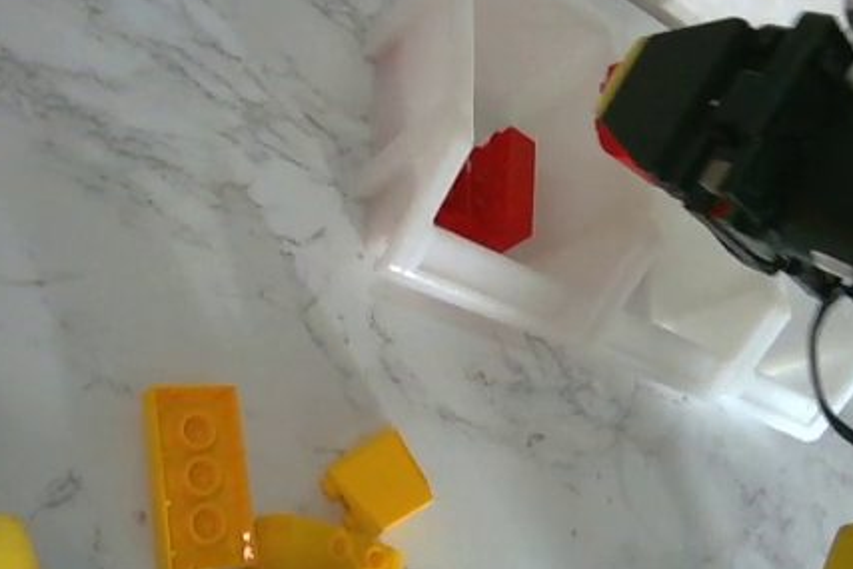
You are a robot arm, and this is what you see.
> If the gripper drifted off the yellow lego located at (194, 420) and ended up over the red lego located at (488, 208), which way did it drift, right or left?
right
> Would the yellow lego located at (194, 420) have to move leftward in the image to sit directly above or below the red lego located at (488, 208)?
no
